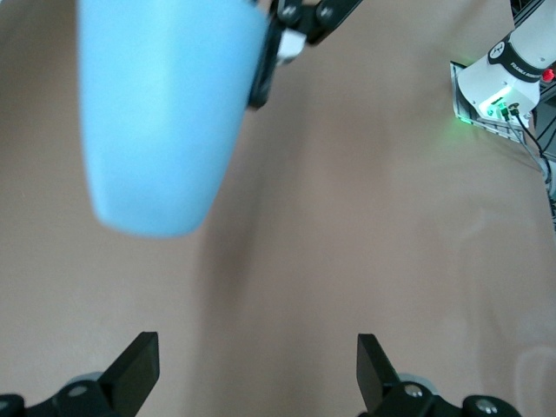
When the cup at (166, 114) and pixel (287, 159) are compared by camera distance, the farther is pixel (287, 159).
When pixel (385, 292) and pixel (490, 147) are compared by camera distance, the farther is pixel (490, 147).
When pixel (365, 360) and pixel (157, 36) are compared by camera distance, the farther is pixel (157, 36).
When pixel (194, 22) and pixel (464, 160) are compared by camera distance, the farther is pixel (464, 160).
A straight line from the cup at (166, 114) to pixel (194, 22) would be 4.9 centimetres long.
